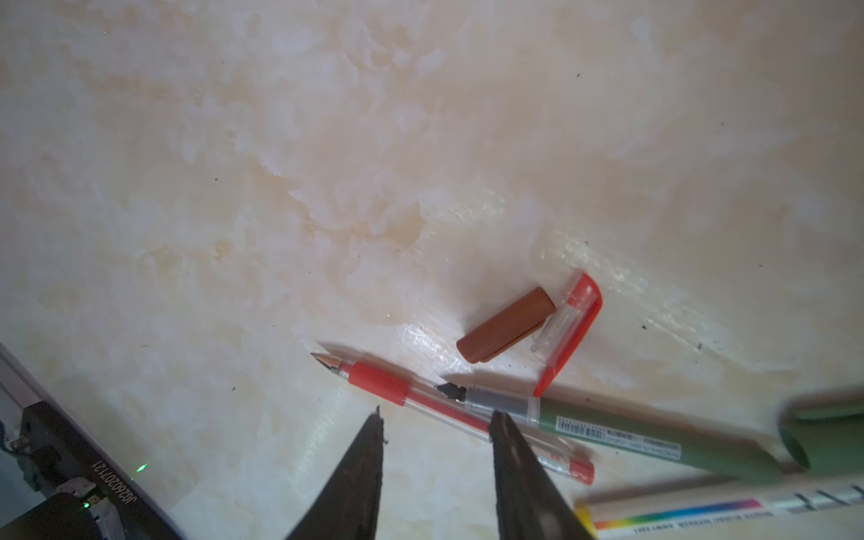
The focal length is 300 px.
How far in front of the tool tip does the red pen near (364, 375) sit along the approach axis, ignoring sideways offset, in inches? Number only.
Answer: 1.8
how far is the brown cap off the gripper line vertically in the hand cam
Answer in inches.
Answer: 0.5 up
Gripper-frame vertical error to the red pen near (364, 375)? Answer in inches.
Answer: 1.1 down
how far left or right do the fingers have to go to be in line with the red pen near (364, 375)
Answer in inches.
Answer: 1.3 left
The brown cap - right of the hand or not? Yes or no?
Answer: yes
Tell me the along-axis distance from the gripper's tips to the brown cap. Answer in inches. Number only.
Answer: 1.4
